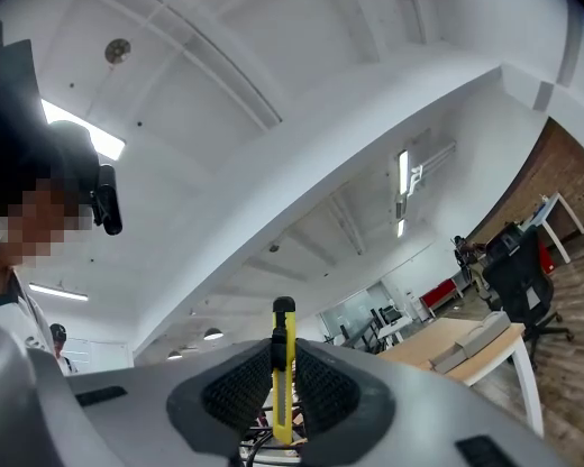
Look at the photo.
Operator: Estimate, in the real 3D scene, the distance from the spot at 276,285 to the wooden desk seen at 421,350. I need it in centimeters. Write numbers in words.
Robot: five hundred sixty-seven centimetres
Operator: Find the distance between the spot at 276,285 and the camera. I need it in centimeters. Write numbers in words.
Robot: six hundred sixteen centimetres
Operator: Is the camera closer to the wooden desk seen at 421,350 than to the spot at 279,272? Yes or no?
Robot: yes
Operator: The spot at 254,305 and the spot at 398,115: which of them is farther from the lens?
Robot: the spot at 254,305
Operator: what's the real distance the spot at 279,272 to the spot at 395,168
I need it in centimeters. Write numbers in words.
Robot: four hundred thirty-six centimetres
